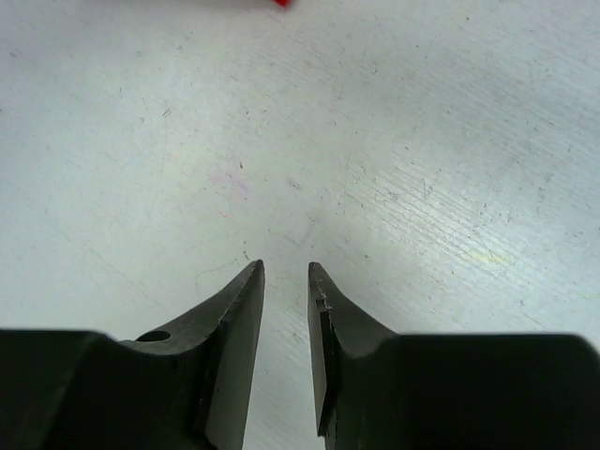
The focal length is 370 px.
Input: is the spot at pixel (559, 75) closer than 0.3 m to the camera
Yes or no?
Output: yes
Input: Tell me if the spot at pixel (583, 34) is nearer to the camera than 0.1 m. Yes or no?
Output: no
Input: Looking at this photo, is the spot at pixel (217, 337) or the spot at pixel (159, 234) farther from where the picture was taken? Tell me briefly.
Output: My answer is the spot at pixel (159, 234).
Input: Is the spot at pixel (398, 198) less than 0.09 m away from where the picture was taken? Yes or no?
Output: no
Input: Looking at this photo, what's the depth of the spot at pixel (509, 217) in m? Tell me briefly.
Output: It's about 0.200 m away.
Input: Need depth of the spot at pixel (525, 422) from the camera. I need it in m. Tell me briefly.
Output: That's 0.030 m.
